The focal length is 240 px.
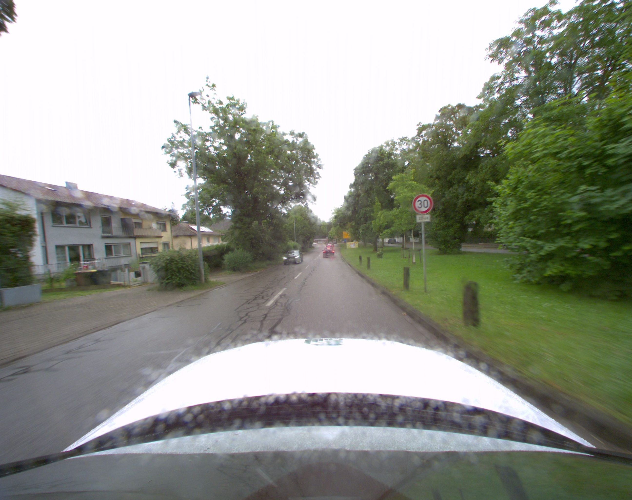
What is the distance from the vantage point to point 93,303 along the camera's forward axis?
769cm

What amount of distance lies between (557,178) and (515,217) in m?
1.92

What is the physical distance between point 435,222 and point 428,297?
2209cm

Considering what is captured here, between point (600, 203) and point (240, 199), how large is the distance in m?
18.4

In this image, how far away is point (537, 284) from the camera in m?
7.79

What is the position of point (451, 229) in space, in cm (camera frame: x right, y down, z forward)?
(1355, -194, 2450)

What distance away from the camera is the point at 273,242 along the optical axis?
90.5 ft

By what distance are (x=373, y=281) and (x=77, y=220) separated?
1012 inches

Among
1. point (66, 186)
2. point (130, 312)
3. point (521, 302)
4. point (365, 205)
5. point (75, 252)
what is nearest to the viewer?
point (521, 302)

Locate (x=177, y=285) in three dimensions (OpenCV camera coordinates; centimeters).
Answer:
(-642, 164, 1064)

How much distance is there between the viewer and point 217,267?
21187mm

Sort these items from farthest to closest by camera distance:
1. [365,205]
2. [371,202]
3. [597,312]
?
[365,205] → [371,202] → [597,312]

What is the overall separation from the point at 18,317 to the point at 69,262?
1518 cm

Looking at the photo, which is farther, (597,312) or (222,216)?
(222,216)

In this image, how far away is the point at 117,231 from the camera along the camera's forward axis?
25565 mm

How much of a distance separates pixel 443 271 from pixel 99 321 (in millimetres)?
13370

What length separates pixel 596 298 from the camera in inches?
232

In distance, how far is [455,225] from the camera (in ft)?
79.6

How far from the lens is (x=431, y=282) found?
875 centimetres

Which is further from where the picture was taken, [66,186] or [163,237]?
[163,237]

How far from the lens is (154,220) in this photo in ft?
103

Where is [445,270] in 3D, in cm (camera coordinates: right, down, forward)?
(653, 112, 1239)

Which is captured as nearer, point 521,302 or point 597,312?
point 597,312
